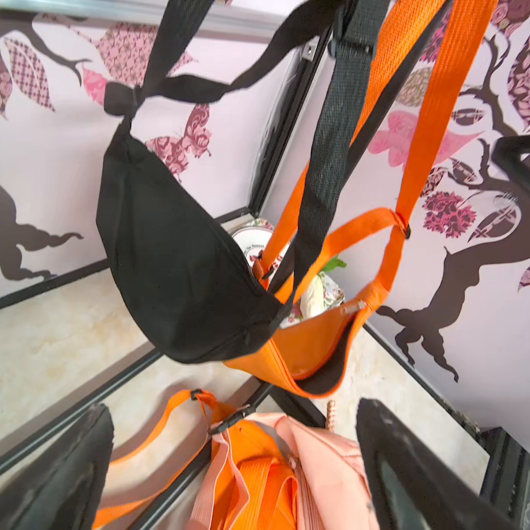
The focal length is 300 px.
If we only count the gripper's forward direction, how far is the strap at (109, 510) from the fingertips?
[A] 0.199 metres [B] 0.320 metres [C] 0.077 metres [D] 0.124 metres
[D]

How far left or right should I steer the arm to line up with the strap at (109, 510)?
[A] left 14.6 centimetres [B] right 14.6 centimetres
[A]

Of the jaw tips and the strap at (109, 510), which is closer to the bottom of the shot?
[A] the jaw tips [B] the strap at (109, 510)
[B]

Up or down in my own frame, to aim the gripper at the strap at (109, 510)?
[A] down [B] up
[A]

